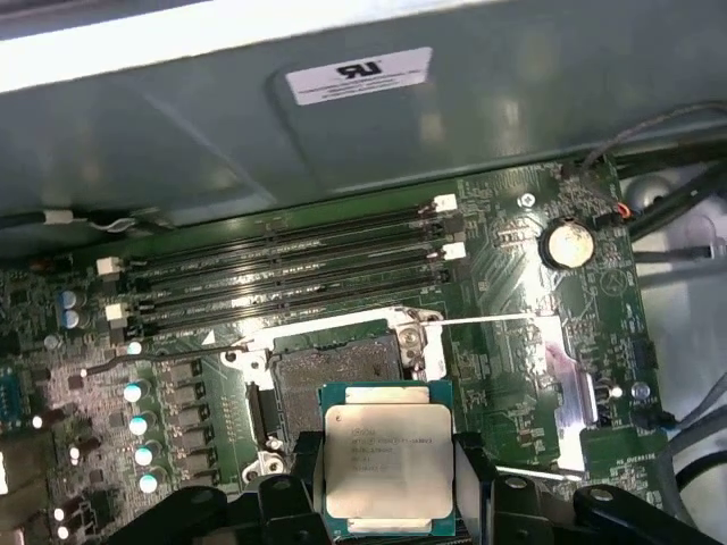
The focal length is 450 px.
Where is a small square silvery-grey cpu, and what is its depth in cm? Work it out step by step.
Pixel: (390, 466)
Endpoints: (389, 404), (389, 518)
Size in the image = 518 - 404 = 114 px
Real size ≈ 3.8 cm
Depth = focal length × real size / size in the image = 450 × 3.8 / 114 = 15.0 cm
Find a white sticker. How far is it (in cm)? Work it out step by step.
Pixel: (349, 78)
Endpoints: (292, 89), (428, 63)
Size in the image = √((428 - 292)² + (89 - 63)²) = 138 px
Real size ≈ 3.0 cm
Depth = focal length × real size / size in the image = 450 × 3.0 / 138 = 9.8 cm
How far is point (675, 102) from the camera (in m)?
0.16
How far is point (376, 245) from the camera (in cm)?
20.4
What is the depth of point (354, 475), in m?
0.15
